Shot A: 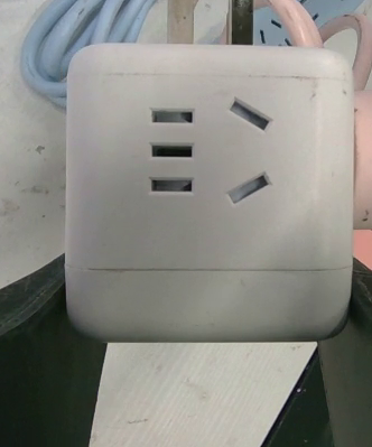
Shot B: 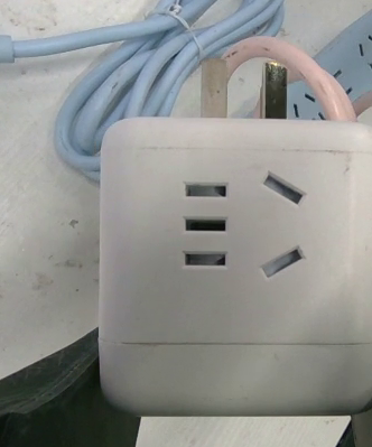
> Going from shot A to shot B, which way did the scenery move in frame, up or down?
down
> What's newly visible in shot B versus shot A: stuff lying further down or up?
up
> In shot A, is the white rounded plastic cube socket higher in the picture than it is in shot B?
yes
